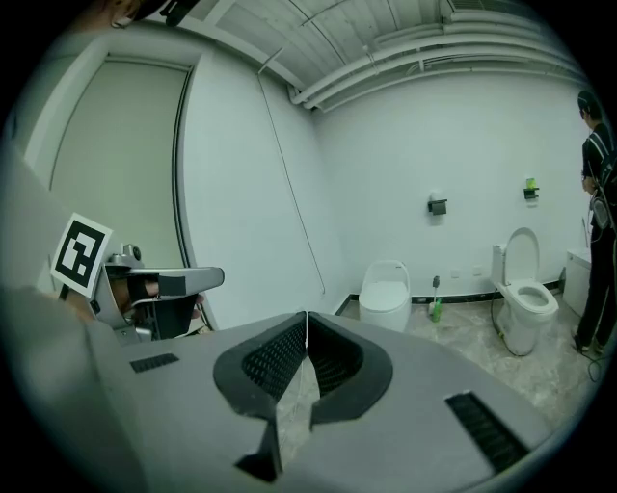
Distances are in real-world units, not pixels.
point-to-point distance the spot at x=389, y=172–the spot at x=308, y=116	1.25m
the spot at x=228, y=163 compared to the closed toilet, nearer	the spot at x=228, y=163
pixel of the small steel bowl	small steel bowl not visible
